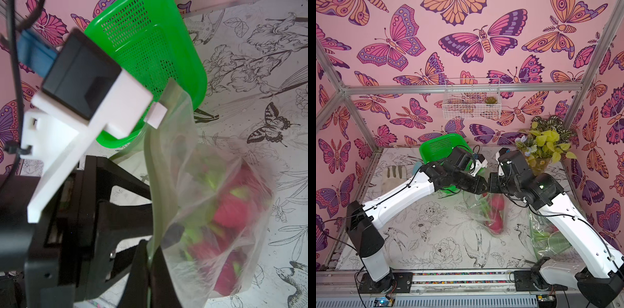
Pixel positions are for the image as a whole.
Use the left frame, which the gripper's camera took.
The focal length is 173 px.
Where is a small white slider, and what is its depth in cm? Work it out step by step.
Pixel: (156, 117)
Opposite edges: (150, 125), (161, 104)
Size in the image = sqrt((161 - 150)**2 + (125 - 104)**2) = 24 px
Actual size ~ 1.6 cm
Distance = focal length * actual size / size in the image = 173 * 1.6 / 24 = 11.5 cm
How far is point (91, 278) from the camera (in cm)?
10.7
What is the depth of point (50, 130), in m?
0.096
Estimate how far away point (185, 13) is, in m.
0.506
